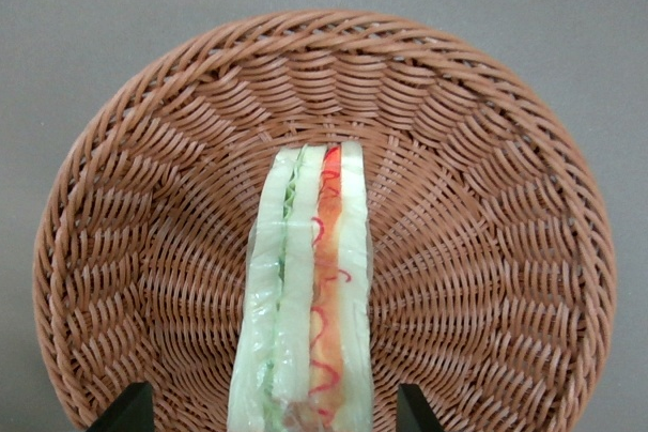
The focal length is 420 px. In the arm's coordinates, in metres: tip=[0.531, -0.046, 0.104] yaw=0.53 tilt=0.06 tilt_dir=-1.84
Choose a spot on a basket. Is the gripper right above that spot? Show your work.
Basket: at (492, 297)
Going straight down, the gripper lands at: (277, 390)
Gap right in the image ≈ 0.120 m
Gap up in the image ≈ 0.009 m
Image right, in the arm's axes = (cos(yaw), sin(yaw)) = (cos(0.53), sin(0.53)) = (0.863, 0.506)
Image up, in the arm's axes = (-sin(yaw), cos(yaw)) = (-0.506, 0.863)
Move = gap right · image right + gap up · image up = 0.120 · (0.863, 0.506) + 0.009 · (-0.506, 0.863) = (0.099, 0.068) m
New position = tip + move = (0.531, -0.046) + (0.099, 0.068) = (0.630, 0.022) m
Length of the move = √(0.099² + 0.068²) = 0.120 m
Lined up (within 0.02 m)? 0.120 ≥ 0.02, so no
